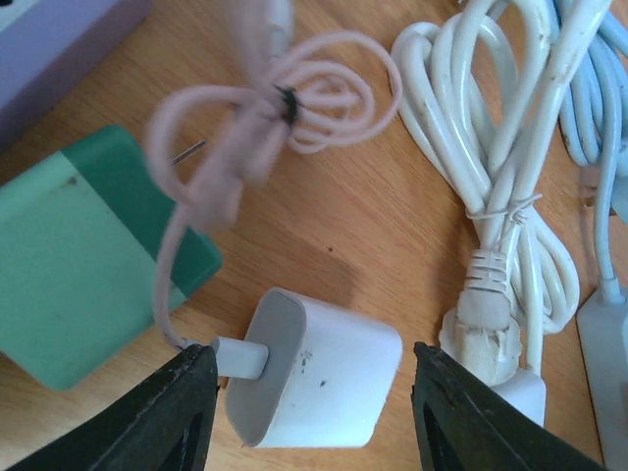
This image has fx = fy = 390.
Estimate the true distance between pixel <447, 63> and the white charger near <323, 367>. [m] That's roughly 0.114 m.
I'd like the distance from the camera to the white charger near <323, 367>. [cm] That's 10.3 cm.
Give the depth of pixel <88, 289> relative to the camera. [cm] Close to 7.8 cm.
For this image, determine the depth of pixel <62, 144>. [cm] Depth: 9.6 cm.
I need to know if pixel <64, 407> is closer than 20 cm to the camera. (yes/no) yes
